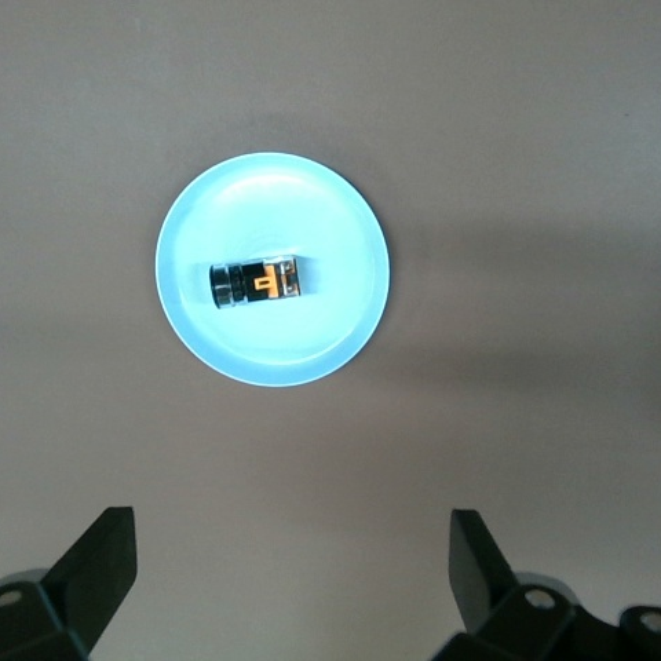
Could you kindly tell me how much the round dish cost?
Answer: I'm sorry, but the photo can't tell me what the dish cost.
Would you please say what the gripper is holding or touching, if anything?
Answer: Nothing
In the wrist view, how should the gripper be shifted to sit in line with the spot at <256, 282>, in millimetres? Leave out the unit. Positive means right and down.
Answer: [-43, -81]
How far does the TCP still need to travel forward to reach the level of the plate at <282, 353>, in millimetres? Leave out the unit.
Answer: 294
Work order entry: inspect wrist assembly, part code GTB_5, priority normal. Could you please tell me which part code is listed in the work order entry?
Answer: The part code listed in the work order entry is GTB_5.
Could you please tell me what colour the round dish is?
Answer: Light blue
Guess how far the spot at <256, 282> is from the lens. I need it in millimetres. Leave out the unit.
Answer: 403
